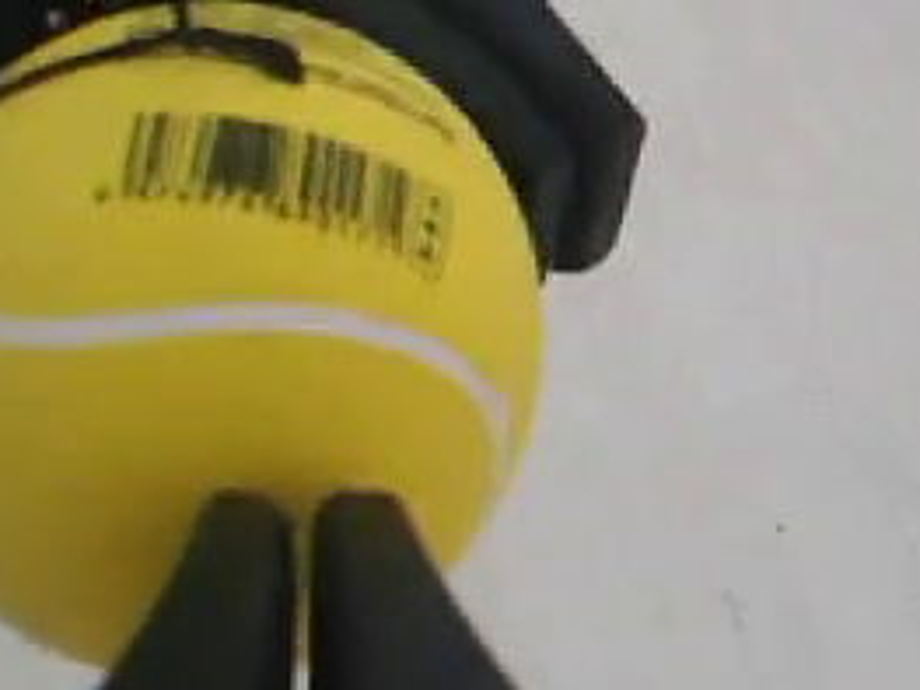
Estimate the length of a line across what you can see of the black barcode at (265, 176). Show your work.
Actual span: about 2.4 cm
Endpoints: (126, 143), (449, 220)
Apparent span = sqrt((449 - 126)^2 + (220 - 143)^2) = 332 px
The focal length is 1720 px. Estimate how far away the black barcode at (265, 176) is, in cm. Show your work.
Depth = focal length * actual span / apparent span = 1720 * 2.4 / 332 = 12.4 cm
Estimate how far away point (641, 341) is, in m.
0.41
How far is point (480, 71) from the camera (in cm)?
18.3
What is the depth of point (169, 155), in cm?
12.4
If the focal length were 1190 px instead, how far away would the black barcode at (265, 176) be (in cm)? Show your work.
Depth = focal length * actual span / apparent span = 1190 * 2.4 / 332 = 8.6 cm
